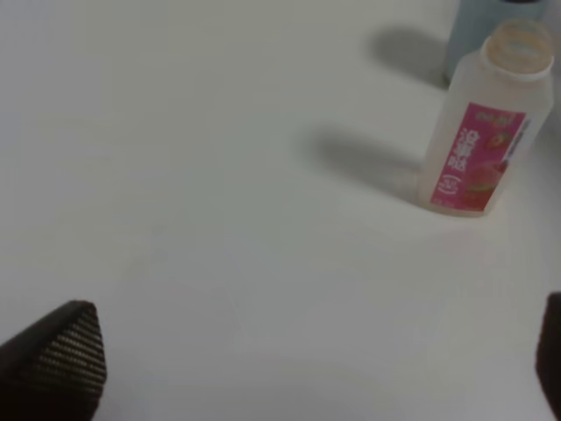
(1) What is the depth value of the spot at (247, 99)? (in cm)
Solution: 47.2 centimeters
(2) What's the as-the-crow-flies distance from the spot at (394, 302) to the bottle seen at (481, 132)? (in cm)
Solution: 12.0 centimeters
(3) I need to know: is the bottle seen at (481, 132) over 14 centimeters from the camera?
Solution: yes
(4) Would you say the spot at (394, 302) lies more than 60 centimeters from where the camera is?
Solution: no
